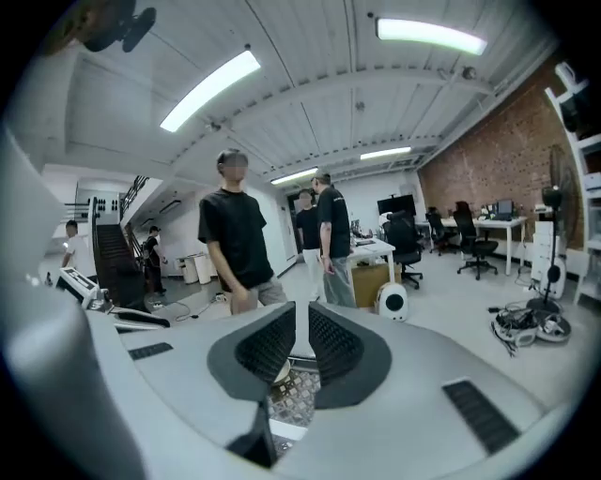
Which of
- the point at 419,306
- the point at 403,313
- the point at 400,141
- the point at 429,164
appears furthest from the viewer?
the point at 429,164

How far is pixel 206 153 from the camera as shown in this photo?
2144 mm

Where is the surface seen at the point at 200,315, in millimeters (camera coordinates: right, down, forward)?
(-1869, 1455, 2026)

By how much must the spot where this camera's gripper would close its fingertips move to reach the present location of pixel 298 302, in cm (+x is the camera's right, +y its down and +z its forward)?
(-9.1, 106.5, 211.6)

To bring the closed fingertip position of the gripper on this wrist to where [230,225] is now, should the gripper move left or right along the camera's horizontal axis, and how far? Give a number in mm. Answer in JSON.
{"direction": "left", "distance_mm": 401}

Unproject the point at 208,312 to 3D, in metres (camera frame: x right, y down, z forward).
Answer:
(-1.767, 1.432, 2.130)

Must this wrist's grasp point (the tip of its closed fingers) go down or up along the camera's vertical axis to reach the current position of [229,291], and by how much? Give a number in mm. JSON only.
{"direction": "down", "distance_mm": 272}

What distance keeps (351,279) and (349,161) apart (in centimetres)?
349.2

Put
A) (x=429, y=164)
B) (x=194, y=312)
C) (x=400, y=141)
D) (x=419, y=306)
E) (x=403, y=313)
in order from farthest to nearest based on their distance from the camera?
1. (x=429, y=164)
2. (x=400, y=141)
3. (x=194, y=312)
4. (x=419, y=306)
5. (x=403, y=313)

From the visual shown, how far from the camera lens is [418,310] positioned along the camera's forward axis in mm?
1270

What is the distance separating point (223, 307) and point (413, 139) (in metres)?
5.683

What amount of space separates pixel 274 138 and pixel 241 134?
1.988ft

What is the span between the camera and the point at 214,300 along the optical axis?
2.646 meters

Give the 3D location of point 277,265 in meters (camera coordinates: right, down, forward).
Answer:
(-0.735, 0.852, 3.844)

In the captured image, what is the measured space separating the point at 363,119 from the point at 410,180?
309.5 centimetres

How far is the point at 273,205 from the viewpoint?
429.4 cm

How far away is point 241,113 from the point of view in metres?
1.503

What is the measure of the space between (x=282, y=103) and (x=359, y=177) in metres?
3.713

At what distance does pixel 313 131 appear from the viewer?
2.303 m

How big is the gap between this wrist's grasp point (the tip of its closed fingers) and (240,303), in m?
0.730

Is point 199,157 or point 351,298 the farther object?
point 199,157

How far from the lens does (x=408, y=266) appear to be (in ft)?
8.168

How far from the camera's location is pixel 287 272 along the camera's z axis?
4.268m

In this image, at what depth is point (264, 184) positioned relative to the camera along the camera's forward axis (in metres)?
3.931

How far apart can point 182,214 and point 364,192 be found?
6.011m

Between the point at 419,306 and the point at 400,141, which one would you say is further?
the point at 400,141
